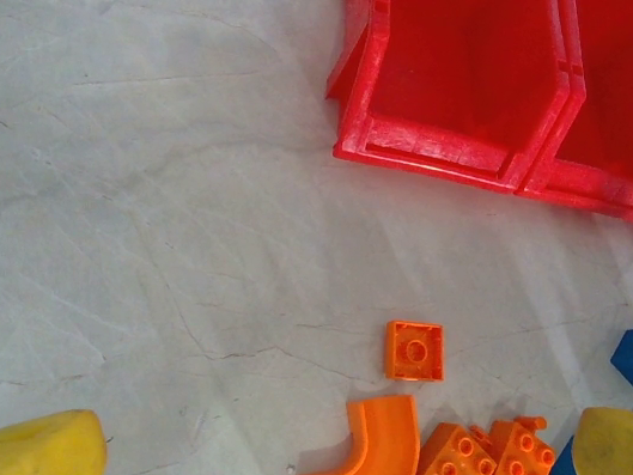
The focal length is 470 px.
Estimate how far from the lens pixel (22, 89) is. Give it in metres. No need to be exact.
about 0.25 m

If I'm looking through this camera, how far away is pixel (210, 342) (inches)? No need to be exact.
about 9 in

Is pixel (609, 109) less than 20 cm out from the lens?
nope

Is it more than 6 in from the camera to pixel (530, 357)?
yep

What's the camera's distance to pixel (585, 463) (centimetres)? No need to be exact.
about 9 cm

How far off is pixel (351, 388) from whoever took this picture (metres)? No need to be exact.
about 0.25 m

